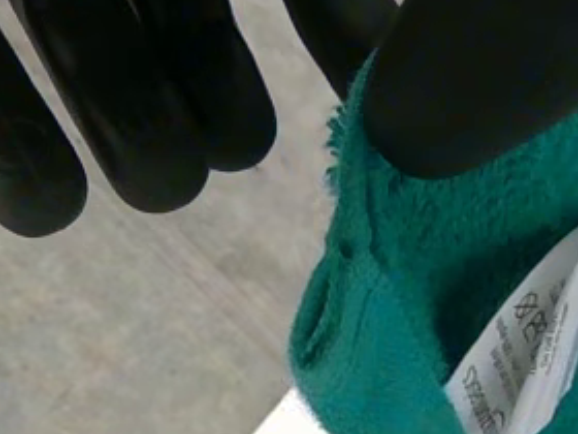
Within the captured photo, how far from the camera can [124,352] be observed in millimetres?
662

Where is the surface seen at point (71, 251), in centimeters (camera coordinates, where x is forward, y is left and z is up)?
(65.3, 17.8, -2.8)

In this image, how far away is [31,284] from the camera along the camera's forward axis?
0.640 meters

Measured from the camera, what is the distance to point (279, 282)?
28.13 inches

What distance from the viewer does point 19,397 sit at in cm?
63.0

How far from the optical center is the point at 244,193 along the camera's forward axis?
2.326 ft

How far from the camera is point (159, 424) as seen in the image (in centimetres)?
66.8

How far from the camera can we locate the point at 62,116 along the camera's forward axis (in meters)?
0.663

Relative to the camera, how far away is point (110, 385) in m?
0.656

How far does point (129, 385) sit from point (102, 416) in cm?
3.3

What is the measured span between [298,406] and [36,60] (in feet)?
1.168

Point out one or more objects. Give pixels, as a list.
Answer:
- white label (531, 360)

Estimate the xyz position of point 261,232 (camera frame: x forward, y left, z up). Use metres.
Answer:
(0.712, 0.025, -0.014)
